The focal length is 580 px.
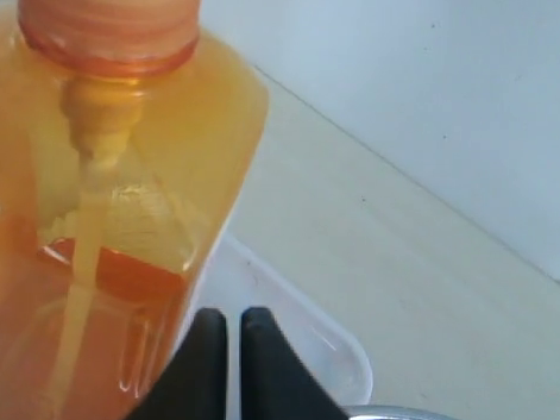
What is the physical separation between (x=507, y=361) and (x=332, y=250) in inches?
4.79

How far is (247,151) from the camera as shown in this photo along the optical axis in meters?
0.420

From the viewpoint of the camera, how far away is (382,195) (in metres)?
0.440

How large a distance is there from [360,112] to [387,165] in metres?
0.047

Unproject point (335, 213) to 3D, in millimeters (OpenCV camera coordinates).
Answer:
(39, 2, 413)

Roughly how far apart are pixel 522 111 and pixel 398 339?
0.165m

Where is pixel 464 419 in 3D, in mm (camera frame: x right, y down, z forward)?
(100, 114, 334)

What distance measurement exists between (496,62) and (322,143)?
0.453 ft

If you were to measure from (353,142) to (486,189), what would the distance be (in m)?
0.106

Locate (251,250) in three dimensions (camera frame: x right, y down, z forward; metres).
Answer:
(-0.018, 0.025, 0.369)

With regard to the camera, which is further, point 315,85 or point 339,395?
point 315,85

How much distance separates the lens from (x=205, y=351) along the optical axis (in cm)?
9.7

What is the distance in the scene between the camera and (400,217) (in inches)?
16.88

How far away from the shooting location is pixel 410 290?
385 millimetres

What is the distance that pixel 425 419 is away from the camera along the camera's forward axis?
0.243 meters

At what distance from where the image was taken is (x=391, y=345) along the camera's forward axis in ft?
1.153

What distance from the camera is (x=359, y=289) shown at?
373mm

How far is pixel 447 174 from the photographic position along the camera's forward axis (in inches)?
17.33

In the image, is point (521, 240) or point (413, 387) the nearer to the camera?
point (413, 387)

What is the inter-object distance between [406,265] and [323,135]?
0.130 m

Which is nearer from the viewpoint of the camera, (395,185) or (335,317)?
(335,317)
